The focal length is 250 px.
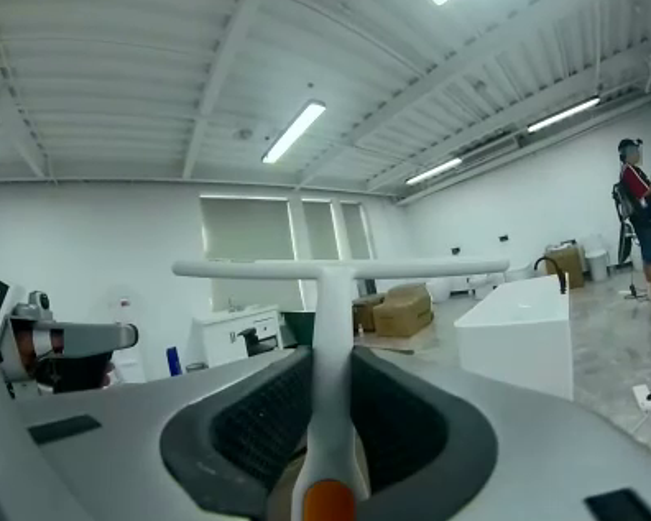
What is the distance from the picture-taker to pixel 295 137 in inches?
96.51

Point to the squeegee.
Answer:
(326, 298)

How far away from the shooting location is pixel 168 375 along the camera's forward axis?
2877 mm

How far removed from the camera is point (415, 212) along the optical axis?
5.830 meters

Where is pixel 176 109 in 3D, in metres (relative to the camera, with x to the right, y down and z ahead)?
(-1.495, -1.448, 1.968)

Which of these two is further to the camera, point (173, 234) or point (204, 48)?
point (173, 234)

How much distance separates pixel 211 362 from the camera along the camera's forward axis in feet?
9.186

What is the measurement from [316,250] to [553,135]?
4.856 m

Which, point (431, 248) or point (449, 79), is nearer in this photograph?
point (449, 79)

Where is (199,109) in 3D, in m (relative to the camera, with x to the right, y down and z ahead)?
(-1.205, -1.388, 1.931)

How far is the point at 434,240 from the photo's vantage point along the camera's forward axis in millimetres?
5556

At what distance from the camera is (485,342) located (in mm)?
1469

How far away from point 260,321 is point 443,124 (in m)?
3.880

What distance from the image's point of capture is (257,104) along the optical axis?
7.383 ft

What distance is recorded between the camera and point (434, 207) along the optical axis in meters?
5.405

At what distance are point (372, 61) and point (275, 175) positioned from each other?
253.8 cm

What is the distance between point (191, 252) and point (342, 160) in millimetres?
2815
